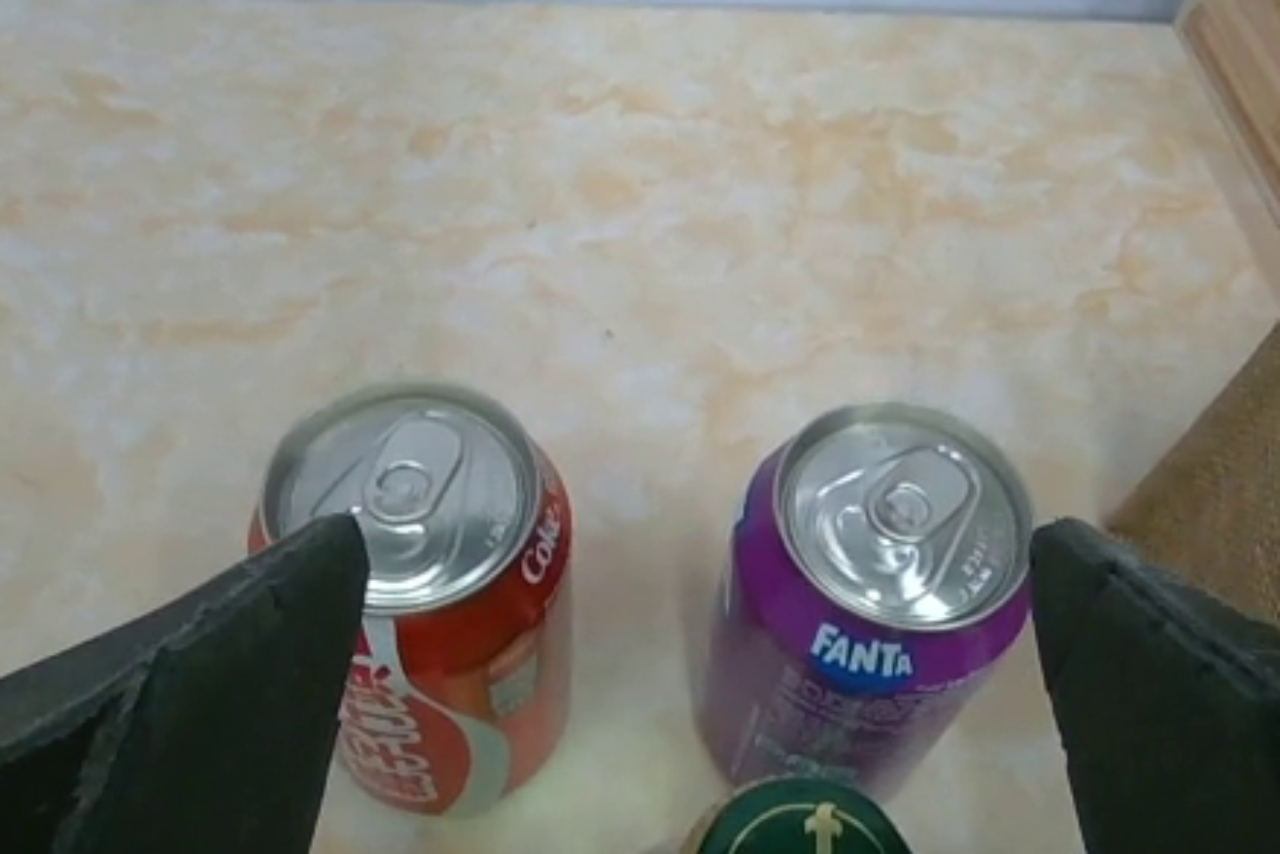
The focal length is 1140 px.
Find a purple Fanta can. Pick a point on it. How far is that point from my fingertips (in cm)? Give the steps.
Where the fingertips would meet: at (698, 547), depth: about 14.9 cm
Purple Fanta can: at (873, 587), depth: about 22.2 cm
Forward = object depth - fingertip depth = 22.2 - 14.9 = 7.3 cm
Right of the fingertips: about 3.5 cm
Down from the fingertips: about 1.7 cm
Distance = sqrt(forward^2 + right^2 + down^2) = sqrt(7.3^2 + 3.5^2 + 1.7^2) = 8.3 cm
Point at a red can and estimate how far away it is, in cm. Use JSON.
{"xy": [453, 712], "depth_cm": 23.3}
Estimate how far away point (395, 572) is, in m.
0.213
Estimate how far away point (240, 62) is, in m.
0.464
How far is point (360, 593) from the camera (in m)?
0.151
